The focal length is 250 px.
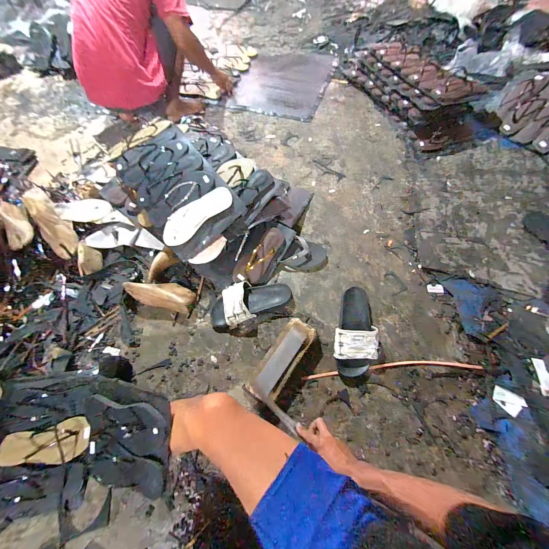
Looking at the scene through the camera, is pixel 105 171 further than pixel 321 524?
Yes

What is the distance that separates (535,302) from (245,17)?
2513 millimetres

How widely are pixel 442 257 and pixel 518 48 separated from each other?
1563mm

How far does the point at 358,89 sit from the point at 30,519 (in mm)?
2018

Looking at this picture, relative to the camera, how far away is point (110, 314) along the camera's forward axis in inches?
32.23

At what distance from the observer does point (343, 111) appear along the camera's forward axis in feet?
4.193

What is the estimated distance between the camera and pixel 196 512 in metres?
0.583

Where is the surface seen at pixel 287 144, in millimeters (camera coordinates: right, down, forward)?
(61, -605, 1172)

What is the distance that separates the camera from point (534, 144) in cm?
102.0

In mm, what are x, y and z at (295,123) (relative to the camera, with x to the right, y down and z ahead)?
(104, -742, 1242)

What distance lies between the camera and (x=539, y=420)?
0.603m

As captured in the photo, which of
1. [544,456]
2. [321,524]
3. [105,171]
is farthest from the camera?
[105,171]

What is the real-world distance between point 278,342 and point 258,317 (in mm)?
121

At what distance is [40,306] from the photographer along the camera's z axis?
80.1 cm

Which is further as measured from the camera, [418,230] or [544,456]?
[418,230]

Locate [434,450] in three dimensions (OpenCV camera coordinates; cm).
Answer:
(38.6, 42.5, 60.8)

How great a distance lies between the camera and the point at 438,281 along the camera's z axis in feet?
2.636

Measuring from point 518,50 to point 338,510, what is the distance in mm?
2298

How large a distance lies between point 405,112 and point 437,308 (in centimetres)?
91.1

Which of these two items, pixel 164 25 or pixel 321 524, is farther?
pixel 164 25

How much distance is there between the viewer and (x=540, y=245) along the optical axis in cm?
83.3

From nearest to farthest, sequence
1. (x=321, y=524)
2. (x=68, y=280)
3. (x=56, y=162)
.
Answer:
(x=321, y=524) → (x=68, y=280) → (x=56, y=162)

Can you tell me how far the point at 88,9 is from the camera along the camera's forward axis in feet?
3.026
